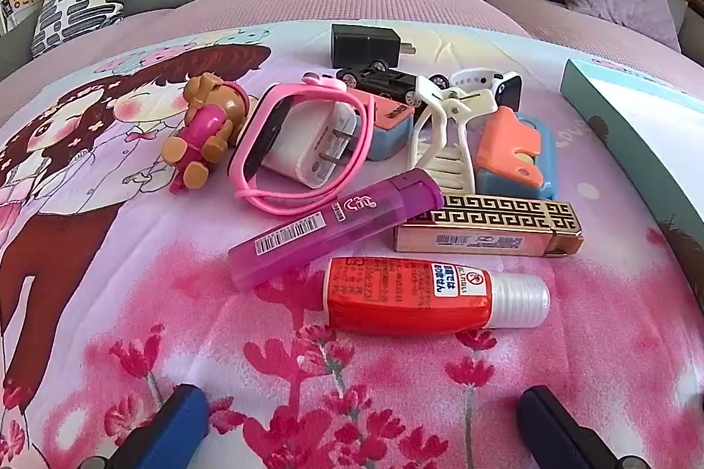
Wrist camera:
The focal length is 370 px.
Horizontally in the image, the toy car is, relative to the gold patterned box near (488, 226), to the left.
Vertical direction of the orange-and-blue case near (517, 154) from the purple tube in the frame: up
Since the gold patterned box near (488, 226) won't move, the purple tube must go to the right in the image to meet it.
Sliding the white charger near (302, 142) over to the black charger near (365, 44) would move it in the image in this vertical direction: up.
The vertical direction in the picture that takes the gold patterned box near (488, 226) to the bear toy is up.
Horizontal move in the image needed to bring the purple tube to the orange-and-blue case near (517, 154): right.
